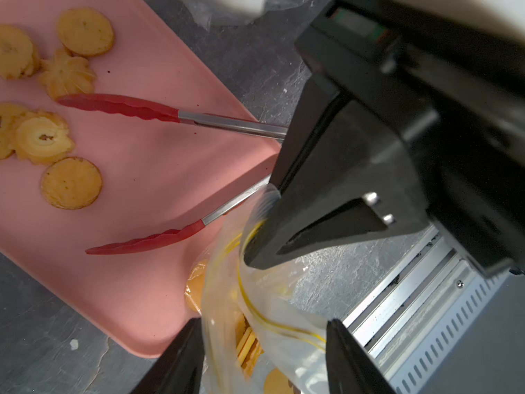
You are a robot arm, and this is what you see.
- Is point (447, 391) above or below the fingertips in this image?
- Below.
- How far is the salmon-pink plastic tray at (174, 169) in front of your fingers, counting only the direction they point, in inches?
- 5.9 in.
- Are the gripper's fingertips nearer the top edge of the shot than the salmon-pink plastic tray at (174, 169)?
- No.
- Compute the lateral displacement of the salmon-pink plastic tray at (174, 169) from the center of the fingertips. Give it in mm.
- Left 85 mm.
